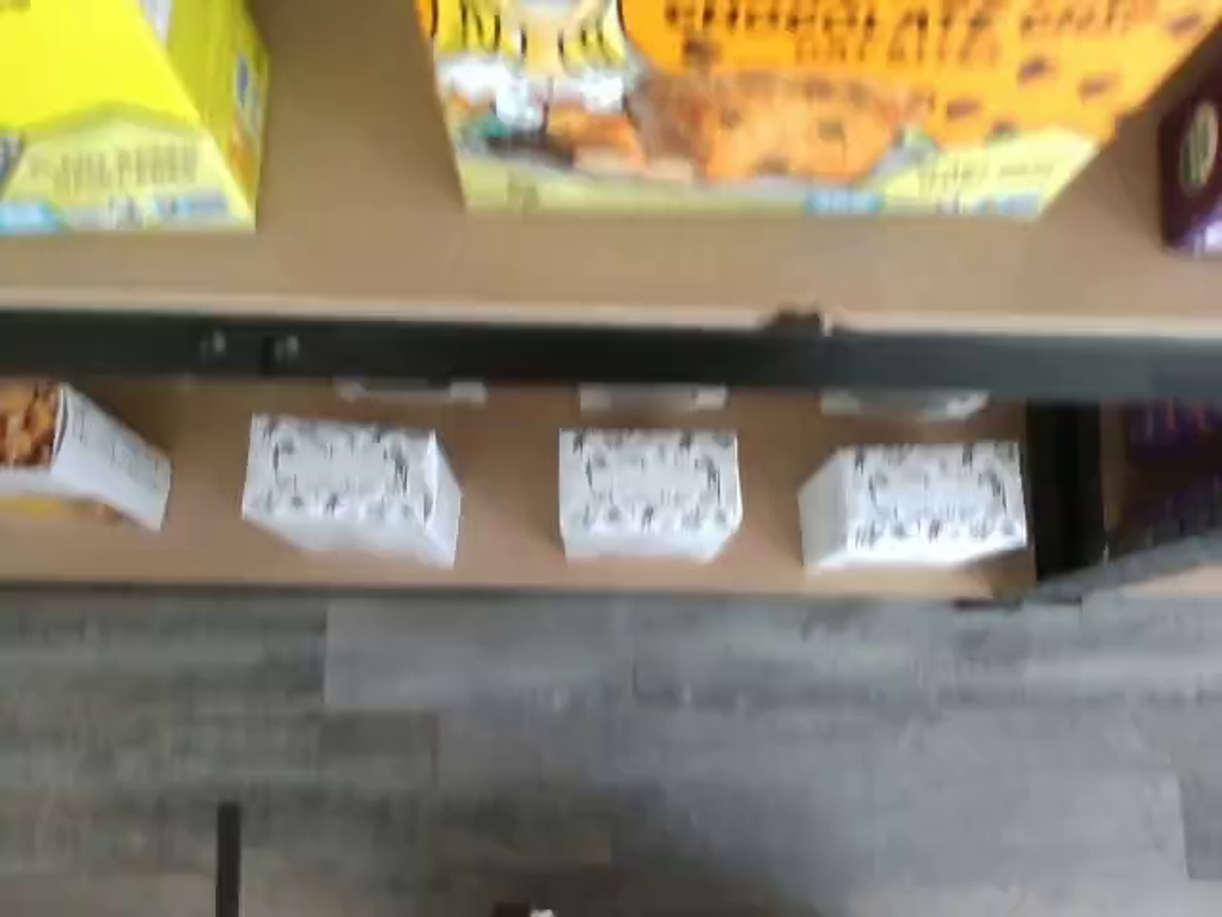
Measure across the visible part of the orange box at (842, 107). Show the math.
Actual span ≈ 14.9 cm
Opposite edges: (443, 107), (1131, 107)
Apparent span = 1131 - 443 = 688 px
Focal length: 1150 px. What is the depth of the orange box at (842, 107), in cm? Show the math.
Distance from the camera = focal length × actual span / apparent span = 1150 × 14.9 / 688 = 24.9 cm
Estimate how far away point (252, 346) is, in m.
0.330
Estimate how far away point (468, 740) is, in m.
0.991
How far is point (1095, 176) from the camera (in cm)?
31.3
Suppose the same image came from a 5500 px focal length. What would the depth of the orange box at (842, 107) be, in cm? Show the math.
Distance from the camera = focal length × actual span / apparent span = 5500 × 14.9 / 688 = 119.1 cm
